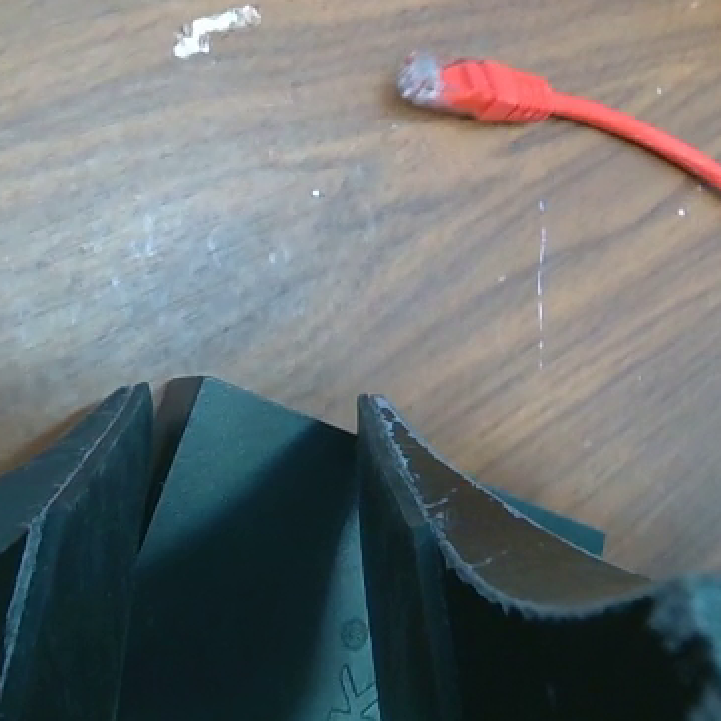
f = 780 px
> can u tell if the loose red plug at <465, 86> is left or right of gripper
right
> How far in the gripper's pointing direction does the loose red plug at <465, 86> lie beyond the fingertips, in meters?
0.071 meters
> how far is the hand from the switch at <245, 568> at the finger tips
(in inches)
1.1 inches
